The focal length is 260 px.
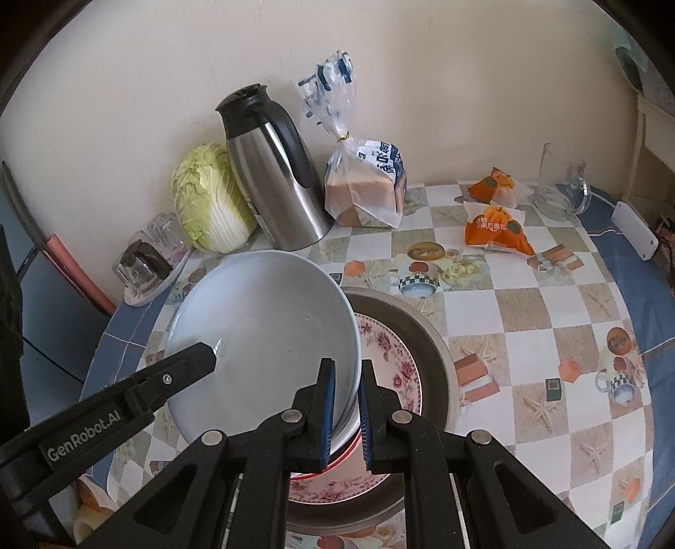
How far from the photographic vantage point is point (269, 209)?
0.374 m

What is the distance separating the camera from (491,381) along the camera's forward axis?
22.2cm

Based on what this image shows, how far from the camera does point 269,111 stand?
24.2 cm

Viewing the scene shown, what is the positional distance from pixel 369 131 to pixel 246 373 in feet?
1.431

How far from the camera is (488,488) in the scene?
0.143ft

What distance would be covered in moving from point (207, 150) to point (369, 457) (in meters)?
0.464

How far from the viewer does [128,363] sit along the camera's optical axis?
0.381 m

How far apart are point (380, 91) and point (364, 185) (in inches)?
7.65

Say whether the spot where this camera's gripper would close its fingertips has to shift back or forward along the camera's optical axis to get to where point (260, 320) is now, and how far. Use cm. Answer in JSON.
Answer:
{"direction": "forward", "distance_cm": 2.9}

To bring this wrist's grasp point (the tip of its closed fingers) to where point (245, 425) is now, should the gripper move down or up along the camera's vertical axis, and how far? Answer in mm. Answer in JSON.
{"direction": "down", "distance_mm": 40}

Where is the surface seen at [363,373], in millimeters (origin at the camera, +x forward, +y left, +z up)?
(106, -9, -32)

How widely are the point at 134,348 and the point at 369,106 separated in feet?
2.126

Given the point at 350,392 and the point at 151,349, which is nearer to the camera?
the point at 350,392

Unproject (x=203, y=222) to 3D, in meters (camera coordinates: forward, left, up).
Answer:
(0.391, 0.240, 0.130)

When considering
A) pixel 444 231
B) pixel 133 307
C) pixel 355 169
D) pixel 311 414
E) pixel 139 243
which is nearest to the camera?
pixel 311 414

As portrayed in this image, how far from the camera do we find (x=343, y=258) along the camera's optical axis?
0.384 metres

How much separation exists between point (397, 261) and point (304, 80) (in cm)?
33.3

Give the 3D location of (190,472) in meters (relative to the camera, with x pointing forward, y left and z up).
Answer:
(0.051, 0.042, -0.049)

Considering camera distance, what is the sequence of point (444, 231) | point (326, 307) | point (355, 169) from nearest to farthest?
point (326, 307), point (355, 169), point (444, 231)

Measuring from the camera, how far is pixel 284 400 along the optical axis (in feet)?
0.469

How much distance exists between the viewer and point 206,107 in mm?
362

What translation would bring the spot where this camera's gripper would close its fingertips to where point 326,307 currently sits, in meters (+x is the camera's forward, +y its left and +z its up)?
(0.007, 0.009, 0.031)

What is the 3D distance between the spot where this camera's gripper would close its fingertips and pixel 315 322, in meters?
0.032

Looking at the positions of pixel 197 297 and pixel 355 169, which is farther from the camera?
pixel 355 169

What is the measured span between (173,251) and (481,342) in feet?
2.228

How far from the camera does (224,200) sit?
0.386m

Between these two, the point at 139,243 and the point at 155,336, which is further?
the point at 139,243
